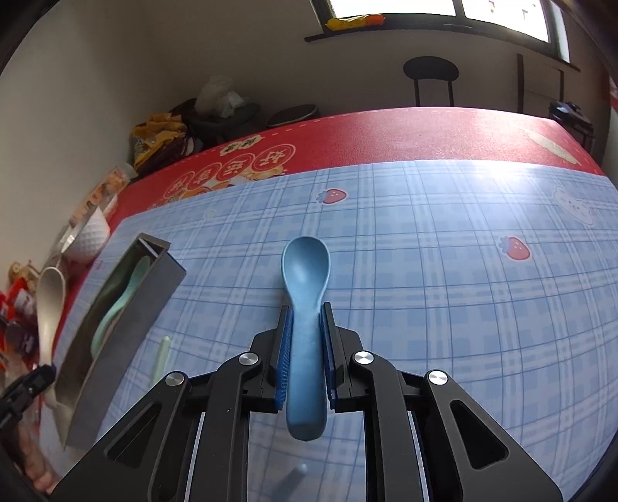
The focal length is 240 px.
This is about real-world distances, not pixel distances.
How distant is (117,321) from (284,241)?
0.578 feet

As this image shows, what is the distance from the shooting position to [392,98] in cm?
86.9

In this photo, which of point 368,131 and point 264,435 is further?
point 368,131

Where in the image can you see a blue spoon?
[304, 266]

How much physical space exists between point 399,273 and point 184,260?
0.730 ft

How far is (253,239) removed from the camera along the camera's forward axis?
0.232 metres

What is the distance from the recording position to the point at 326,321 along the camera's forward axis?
10.8cm

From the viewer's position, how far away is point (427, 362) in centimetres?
11.7

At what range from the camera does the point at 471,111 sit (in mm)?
291

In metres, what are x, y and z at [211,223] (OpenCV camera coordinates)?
(-0.115, -0.041, 0.278)

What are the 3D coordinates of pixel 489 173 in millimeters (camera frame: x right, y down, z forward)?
(201, -91, 191)

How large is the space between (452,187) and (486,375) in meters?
0.173

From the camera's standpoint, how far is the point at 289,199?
0.256 meters

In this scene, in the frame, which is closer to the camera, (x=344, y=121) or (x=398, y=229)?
(x=398, y=229)

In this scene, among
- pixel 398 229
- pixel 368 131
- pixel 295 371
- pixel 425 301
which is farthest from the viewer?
pixel 368 131

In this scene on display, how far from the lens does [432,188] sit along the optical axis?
0.665ft

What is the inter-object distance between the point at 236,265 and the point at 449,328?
18.2cm

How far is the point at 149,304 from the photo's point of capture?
194mm
